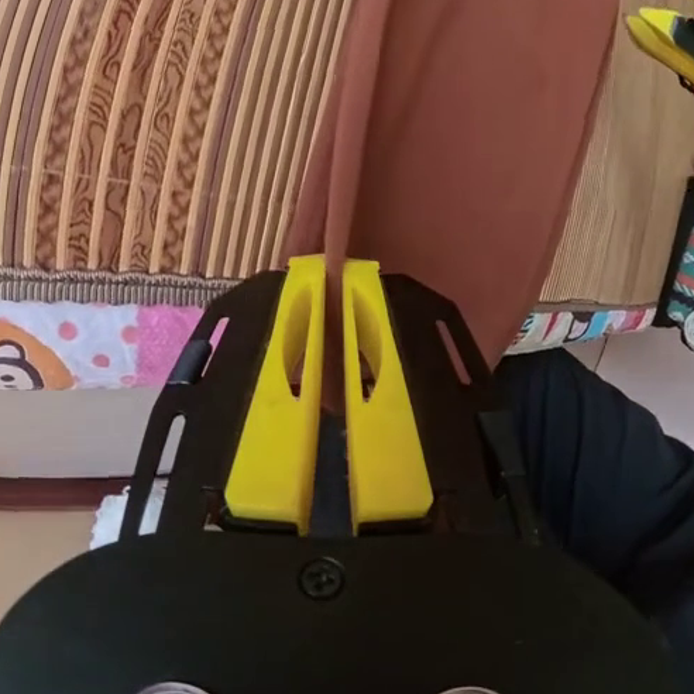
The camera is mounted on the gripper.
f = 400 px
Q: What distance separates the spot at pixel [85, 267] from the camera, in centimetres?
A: 15
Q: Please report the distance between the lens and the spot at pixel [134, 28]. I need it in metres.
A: 0.12
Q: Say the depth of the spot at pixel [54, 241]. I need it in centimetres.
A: 14
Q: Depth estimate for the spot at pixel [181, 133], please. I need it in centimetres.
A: 15
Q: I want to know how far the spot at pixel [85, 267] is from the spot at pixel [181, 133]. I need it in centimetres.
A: 8
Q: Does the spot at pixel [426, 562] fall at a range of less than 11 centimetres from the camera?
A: Yes.
